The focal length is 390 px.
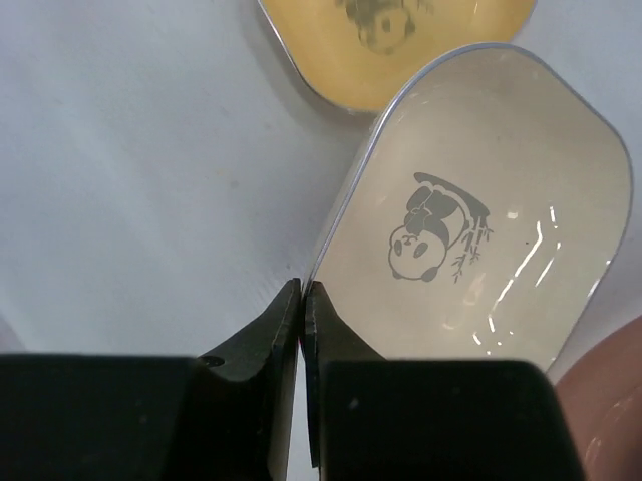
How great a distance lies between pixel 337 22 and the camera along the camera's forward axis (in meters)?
0.251

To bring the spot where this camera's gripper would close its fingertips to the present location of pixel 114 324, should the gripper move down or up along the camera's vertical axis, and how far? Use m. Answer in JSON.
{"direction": "down", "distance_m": 0.040}

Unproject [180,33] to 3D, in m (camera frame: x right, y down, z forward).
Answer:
(-0.095, -0.144, 0.263)

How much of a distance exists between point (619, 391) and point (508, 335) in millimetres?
108

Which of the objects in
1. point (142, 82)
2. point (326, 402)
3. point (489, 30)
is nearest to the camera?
point (326, 402)

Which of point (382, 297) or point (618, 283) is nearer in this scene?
point (382, 297)

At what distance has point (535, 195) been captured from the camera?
0.196 meters

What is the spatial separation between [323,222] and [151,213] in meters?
0.121

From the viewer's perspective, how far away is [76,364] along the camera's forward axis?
3.4cm

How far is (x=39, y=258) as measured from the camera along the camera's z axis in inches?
11.26

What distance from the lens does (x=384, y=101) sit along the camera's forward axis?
9.18 inches

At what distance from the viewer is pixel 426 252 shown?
0.186 meters

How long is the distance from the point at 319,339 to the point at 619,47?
0.899 ft

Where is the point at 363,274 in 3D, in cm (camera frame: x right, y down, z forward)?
(1.9, 1.2, 17.5)

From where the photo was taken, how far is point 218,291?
0.897ft

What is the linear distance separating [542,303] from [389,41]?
0.182 meters

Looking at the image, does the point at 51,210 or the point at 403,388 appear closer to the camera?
the point at 403,388

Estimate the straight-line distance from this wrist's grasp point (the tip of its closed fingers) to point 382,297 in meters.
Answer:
0.047

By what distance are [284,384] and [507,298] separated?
0.174 meters

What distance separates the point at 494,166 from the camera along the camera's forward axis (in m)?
0.184

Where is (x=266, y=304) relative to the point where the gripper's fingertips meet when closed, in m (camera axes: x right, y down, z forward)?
(-0.031, 0.023, 0.121)

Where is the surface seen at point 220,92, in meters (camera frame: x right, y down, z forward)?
(-0.068, -0.104, 0.263)

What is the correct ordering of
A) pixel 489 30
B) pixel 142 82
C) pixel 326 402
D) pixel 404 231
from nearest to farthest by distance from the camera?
pixel 326 402 → pixel 404 231 → pixel 489 30 → pixel 142 82

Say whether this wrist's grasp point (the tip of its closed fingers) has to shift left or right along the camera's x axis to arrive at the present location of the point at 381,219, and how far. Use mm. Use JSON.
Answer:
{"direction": "right", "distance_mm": 33}

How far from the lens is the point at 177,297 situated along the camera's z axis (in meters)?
0.277

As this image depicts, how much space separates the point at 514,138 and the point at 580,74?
4.21 inches

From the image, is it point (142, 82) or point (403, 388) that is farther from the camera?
point (142, 82)
